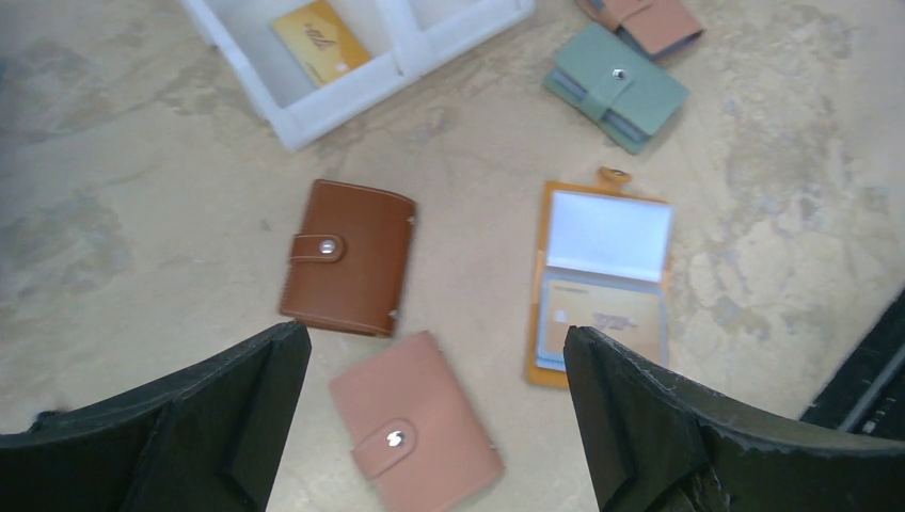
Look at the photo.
The green wallet at x=604, y=79 sits, compared with the pink wallet at x=425, y=456, to the right in the photo.
From the camera's view, relative to the orange-yellow credit card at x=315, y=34, the green wallet at x=604, y=79 is on the right.
Vertical direction of the card holder at x=601, y=276 from the green wallet at x=604, y=79 in the frame: down
Left/right direction to push the card holder at x=601, y=276 to the pink wallet at x=425, y=456: left.
Vertical direction in the photo, the pink wallet at x=425, y=456 to the green wallet at x=604, y=79: up.
In this shot, the vertical image direction of the orange-yellow credit card with respect to the pink wallet at x=425, y=456 is up.
